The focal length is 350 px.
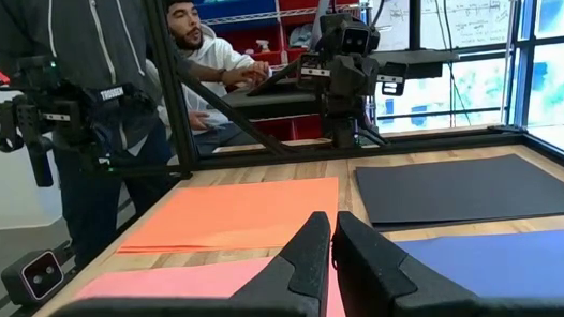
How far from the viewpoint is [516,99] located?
3410 millimetres

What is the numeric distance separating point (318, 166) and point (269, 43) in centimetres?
186.1

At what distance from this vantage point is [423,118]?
3353 millimetres

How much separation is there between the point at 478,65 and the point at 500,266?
3.486 meters

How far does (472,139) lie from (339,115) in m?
0.285

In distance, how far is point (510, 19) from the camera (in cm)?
303.8

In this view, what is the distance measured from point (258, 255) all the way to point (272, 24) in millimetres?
2153

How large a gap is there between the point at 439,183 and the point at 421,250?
201 millimetres

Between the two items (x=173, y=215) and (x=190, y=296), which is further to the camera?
(x=173, y=215)

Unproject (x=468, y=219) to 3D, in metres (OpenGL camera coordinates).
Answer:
(0.247, -0.080, -0.445)

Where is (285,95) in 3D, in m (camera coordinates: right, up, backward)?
(0.013, 0.195, -1.095)

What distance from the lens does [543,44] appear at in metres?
3.295

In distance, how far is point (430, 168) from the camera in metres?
0.624

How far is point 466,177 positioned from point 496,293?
0.293 meters

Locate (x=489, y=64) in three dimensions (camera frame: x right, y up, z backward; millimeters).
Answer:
(1988, 899, -3243)

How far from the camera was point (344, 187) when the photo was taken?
0.595 meters

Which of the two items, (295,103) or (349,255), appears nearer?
(349,255)

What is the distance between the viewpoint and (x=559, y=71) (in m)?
3.277

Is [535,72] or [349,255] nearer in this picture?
[349,255]

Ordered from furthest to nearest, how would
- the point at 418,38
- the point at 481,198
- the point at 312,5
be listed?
1. the point at 312,5
2. the point at 418,38
3. the point at 481,198

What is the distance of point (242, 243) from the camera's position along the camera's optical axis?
464 mm

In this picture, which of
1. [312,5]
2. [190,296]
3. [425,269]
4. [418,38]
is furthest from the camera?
[312,5]

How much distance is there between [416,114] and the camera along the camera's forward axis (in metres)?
3.342
